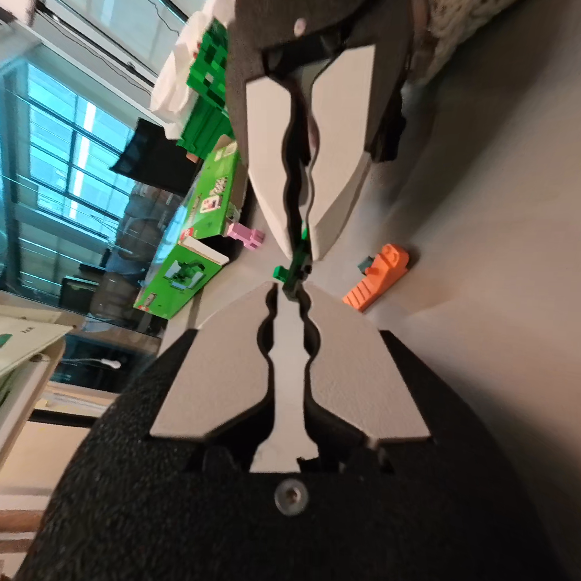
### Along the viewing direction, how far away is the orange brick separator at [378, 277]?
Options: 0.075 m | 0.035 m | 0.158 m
0.158 m

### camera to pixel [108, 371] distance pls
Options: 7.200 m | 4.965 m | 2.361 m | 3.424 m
3.424 m

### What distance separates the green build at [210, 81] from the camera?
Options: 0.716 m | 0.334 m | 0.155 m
0.334 m

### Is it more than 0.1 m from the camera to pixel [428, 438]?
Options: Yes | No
No

